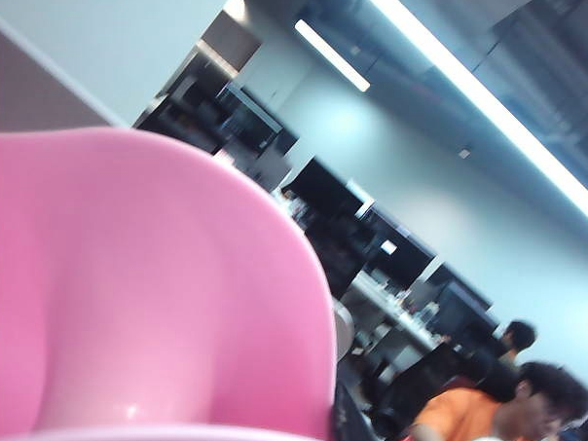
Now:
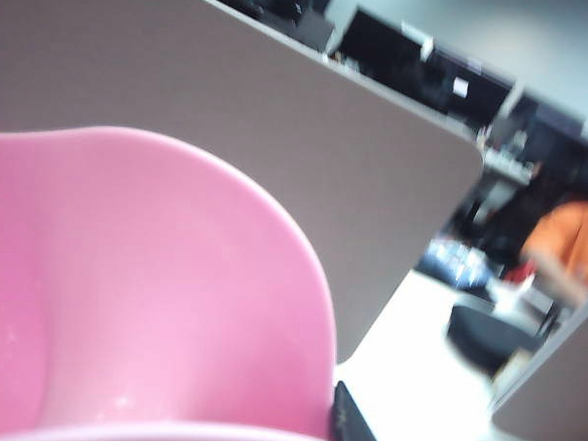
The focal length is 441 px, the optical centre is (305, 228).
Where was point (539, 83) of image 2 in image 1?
[457, 261]
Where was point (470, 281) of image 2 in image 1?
out of view
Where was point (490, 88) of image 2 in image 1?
[413, 253]
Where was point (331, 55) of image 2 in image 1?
[283, 190]
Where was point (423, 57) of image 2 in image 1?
[359, 214]
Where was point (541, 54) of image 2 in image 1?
[461, 237]
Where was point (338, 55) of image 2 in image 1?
[289, 193]
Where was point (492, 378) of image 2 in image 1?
out of view
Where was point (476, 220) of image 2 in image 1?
[383, 377]
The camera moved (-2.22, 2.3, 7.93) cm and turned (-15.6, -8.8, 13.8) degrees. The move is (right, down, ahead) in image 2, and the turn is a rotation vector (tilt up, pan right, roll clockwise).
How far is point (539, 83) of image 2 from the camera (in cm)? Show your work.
In image 1: (457, 261)
Lens distortion: small
Without the rotation = (457, 261) rotated by (15.6, 8.8, -13.8) degrees = (532, 88)
Parallax in x = 532 - 539 = -7 px, too small to triangulate
Depth by eye ≈ 402.5 cm
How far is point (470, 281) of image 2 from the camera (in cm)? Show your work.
In image 1: out of view, so can't triangulate
Depth by eye ≈ 93.8 cm
